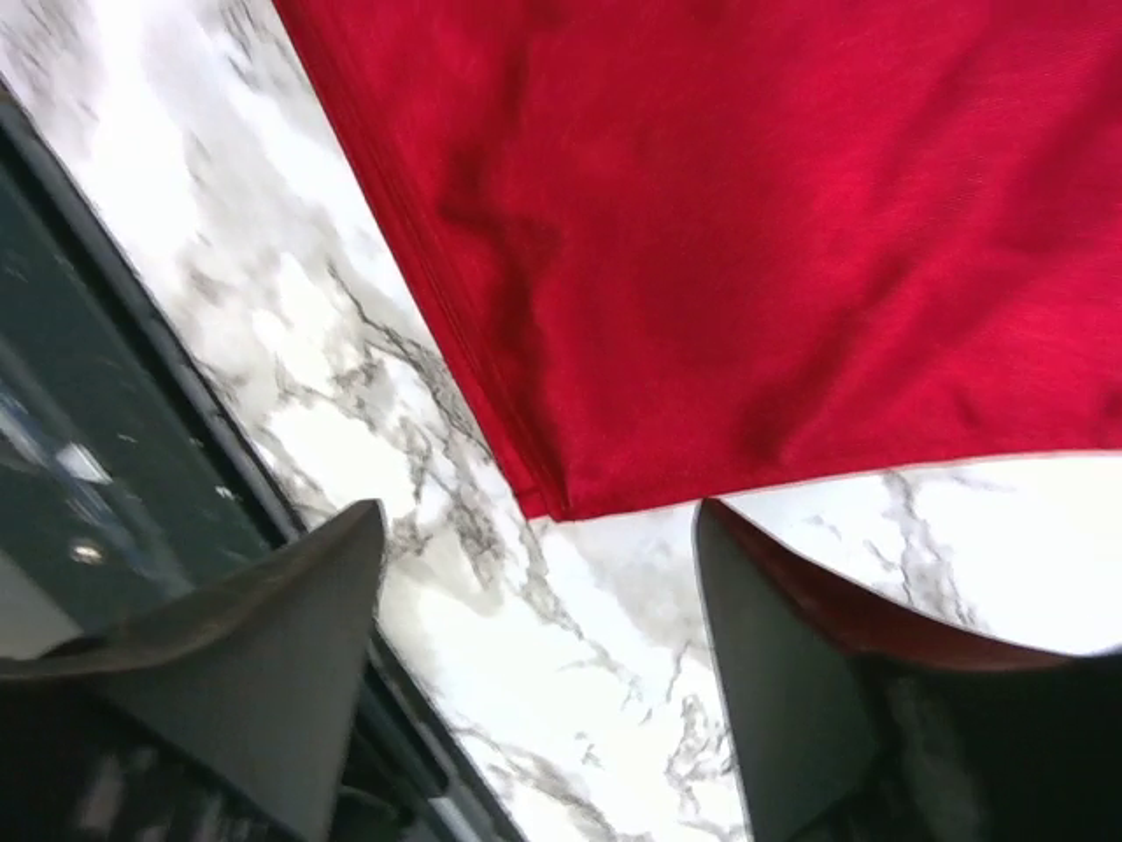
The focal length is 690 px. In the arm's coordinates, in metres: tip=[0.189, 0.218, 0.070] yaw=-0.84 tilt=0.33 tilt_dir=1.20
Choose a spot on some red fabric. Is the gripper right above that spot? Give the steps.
Red fabric: pixel (723, 246)
Spot straight below the gripper: (573, 390)
Gap right in the image: about 0.037 m
Gap up in the image: about 0.042 m
Image right, in the arm's axes = (cos(yaw), sin(yaw)) = (cos(-0.84), sin(-0.84)) = (0.667, -0.745)
Image up, in the arm's axes = (-sin(yaw), cos(yaw)) = (0.745, 0.667)
Move = gap right * image right + gap up * image up = 0.037 * (0.667, -0.745) + 0.042 * (0.745, 0.667) = (0.056, 0.000) m
Target = tip + move = (0.189, 0.218) + (0.056, 0.000) = (0.245, 0.218) m
Distance to move = sqrt(0.056^2 + 0.000^2) = 0.056 m
Lined up (within 0.02 m)? 0.056 >= 0.02, so no
